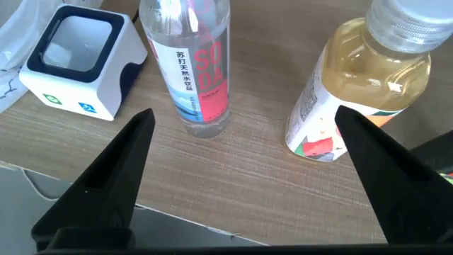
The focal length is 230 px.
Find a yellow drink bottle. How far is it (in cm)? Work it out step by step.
Position in the image: (362, 84)
Edges: (323, 51), (416, 98)
Size in the image = sqrt((416 - 323)^2 + (98 - 51)^2) = 104 px
Actual size: about 6.7 cm
Distance = focal length * actual size / size in the image = 230 * 6.7 / 104 = 14.8 cm
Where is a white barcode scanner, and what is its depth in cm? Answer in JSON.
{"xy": [73, 60], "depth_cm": 26.2}
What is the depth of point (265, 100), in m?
0.30
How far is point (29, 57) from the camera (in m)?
0.26
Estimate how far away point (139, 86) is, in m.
0.31
